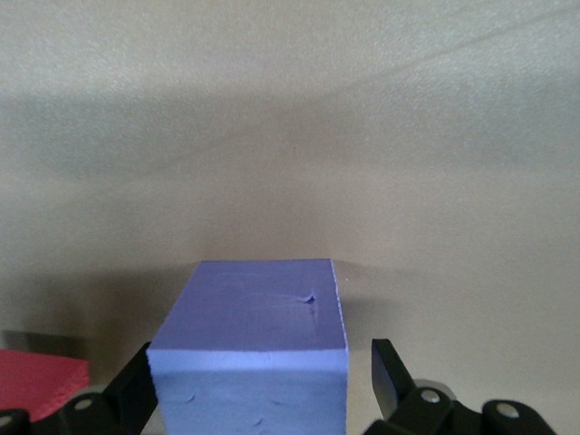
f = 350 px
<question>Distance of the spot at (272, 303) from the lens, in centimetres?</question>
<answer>12.2 centimetres</answer>
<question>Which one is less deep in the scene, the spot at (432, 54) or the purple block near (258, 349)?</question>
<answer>the purple block near (258, 349)</answer>
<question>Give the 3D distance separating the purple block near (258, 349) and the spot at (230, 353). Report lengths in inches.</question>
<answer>0.3 inches</answer>
